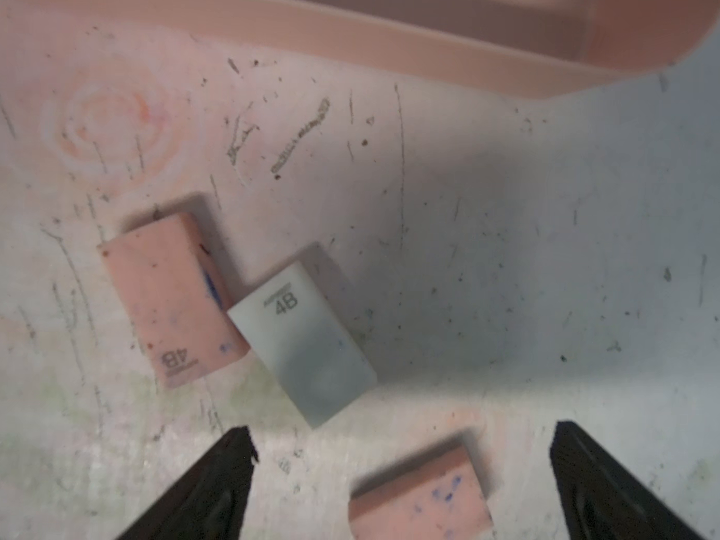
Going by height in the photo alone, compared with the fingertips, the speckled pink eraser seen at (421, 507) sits lower.
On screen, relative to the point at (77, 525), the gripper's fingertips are higher.
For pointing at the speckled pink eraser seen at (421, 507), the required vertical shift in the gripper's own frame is down.
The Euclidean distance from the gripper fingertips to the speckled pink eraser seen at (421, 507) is 4 cm.
